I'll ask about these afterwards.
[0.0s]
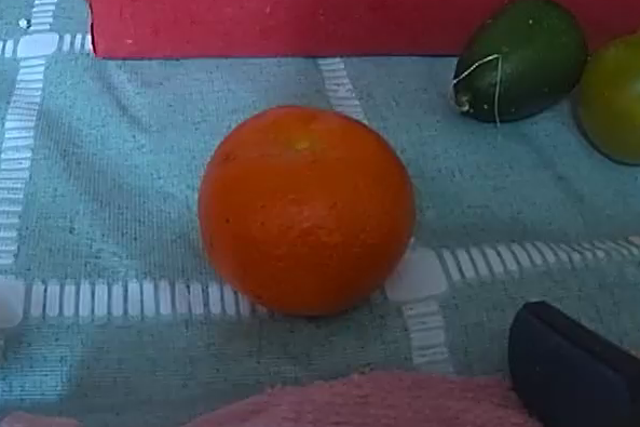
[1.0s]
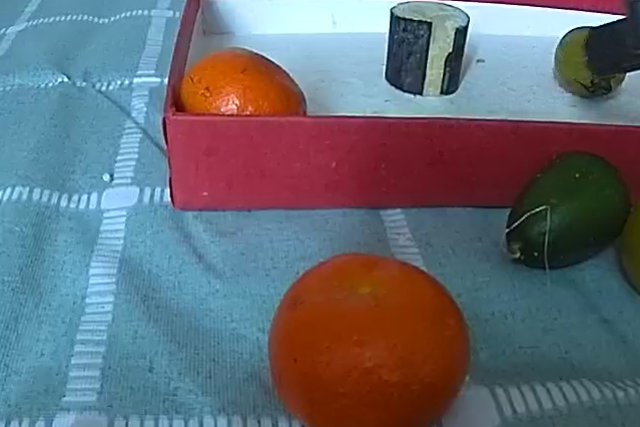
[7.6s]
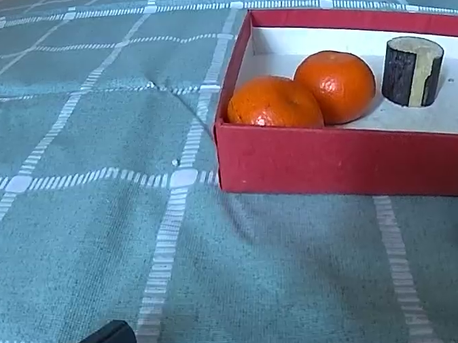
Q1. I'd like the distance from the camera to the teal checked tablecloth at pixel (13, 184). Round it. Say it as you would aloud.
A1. twenty-two centimetres

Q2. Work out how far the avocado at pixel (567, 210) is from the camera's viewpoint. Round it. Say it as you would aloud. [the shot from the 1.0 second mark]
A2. twenty-one centimetres

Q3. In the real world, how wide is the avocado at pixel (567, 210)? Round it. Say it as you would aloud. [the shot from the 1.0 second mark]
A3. three centimetres

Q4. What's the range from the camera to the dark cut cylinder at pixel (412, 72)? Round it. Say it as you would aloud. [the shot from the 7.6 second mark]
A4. twenty-eight centimetres

